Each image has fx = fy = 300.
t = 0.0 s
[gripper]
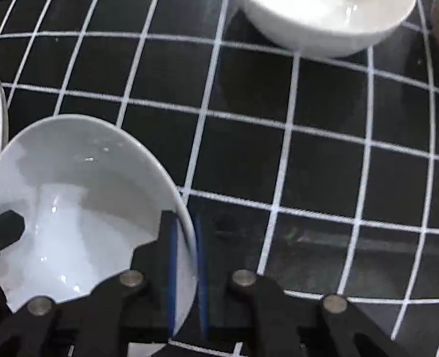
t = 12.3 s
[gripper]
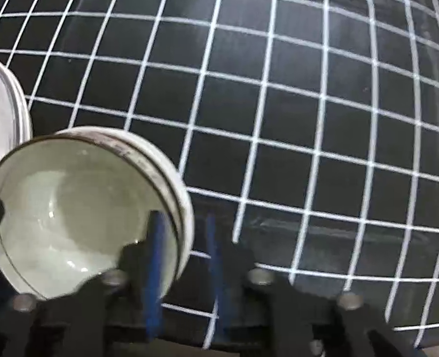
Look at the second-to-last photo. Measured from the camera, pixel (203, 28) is 6.5 inches away.
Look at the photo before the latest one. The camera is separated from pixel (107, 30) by 6.6 inches.
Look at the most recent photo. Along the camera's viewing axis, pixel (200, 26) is 9.2 inches out.
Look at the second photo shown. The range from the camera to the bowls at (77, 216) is 5.8 inches.
